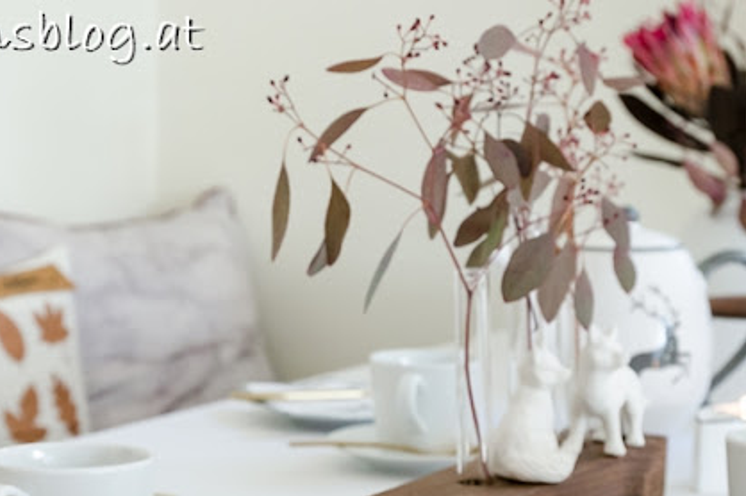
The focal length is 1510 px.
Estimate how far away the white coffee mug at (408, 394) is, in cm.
124.3
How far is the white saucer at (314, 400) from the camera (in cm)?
146.1
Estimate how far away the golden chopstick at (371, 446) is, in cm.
124.2
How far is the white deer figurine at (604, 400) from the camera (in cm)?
107.3
